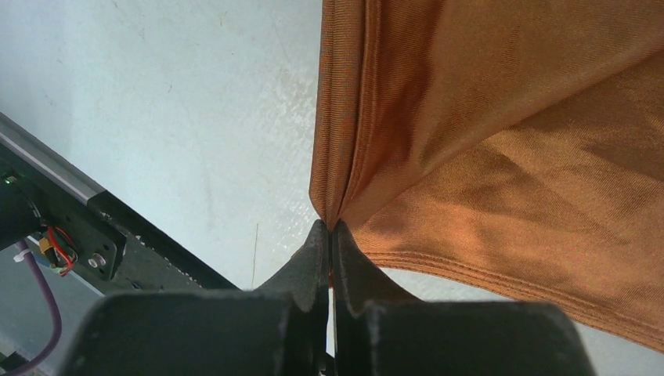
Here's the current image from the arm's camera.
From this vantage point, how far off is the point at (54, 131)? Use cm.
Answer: Around 25 cm.
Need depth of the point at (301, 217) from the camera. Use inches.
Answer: 8 in.
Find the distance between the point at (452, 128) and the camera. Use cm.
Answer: I'd say 14 cm.
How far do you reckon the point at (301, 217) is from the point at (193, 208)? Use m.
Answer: Looks like 0.09 m.
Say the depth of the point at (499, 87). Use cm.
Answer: Close to 13 cm.
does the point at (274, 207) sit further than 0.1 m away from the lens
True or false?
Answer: true
